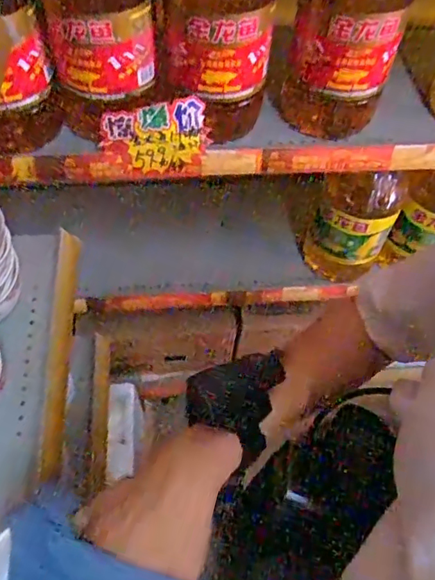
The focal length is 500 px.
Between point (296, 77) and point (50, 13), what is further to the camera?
point (296, 77)

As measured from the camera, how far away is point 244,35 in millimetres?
618

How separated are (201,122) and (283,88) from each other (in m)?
0.128

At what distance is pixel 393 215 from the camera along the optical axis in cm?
95.4

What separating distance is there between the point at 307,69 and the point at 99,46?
0.927 ft

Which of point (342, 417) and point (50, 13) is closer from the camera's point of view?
point (342, 417)

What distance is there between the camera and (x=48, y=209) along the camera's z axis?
29.56 inches

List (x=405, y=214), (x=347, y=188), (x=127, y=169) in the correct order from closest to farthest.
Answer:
(x=127, y=169) < (x=347, y=188) < (x=405, y=214)

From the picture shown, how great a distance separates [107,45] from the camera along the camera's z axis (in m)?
0.620

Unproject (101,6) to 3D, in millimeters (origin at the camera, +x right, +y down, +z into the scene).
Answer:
(-138, -337, 585)

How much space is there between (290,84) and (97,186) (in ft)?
1.050

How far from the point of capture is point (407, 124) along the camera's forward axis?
0.799 meters

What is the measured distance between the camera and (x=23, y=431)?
548mm

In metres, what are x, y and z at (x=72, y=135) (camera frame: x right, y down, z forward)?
(-0.206, -0.220, 0.704)

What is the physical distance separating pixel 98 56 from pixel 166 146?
14.9 centimetres

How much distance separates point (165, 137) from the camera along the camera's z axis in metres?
0.711

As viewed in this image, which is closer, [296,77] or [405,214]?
[296,77]

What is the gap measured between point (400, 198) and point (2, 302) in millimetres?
694

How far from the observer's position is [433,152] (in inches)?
30.48

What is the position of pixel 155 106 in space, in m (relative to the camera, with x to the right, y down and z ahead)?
(-0.084, -0.251, 0.676)

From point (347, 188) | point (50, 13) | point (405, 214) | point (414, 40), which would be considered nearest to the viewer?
point (50, 13)

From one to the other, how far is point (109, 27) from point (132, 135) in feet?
0.472

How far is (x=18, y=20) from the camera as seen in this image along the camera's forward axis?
59.6 centimetres
